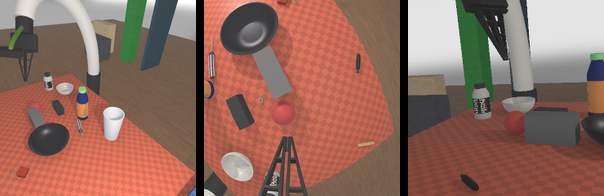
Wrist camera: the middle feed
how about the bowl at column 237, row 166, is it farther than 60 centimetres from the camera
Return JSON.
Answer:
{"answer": false}
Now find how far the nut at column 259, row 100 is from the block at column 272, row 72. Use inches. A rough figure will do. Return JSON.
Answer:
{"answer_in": 3}
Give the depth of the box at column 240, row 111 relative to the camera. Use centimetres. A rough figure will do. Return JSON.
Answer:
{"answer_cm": 24}
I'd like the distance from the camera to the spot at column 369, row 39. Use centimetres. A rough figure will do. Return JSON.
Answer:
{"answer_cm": 91}
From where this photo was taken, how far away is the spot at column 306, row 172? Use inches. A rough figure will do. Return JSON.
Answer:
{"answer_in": 12}
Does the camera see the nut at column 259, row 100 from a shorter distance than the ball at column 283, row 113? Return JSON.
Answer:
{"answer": false}
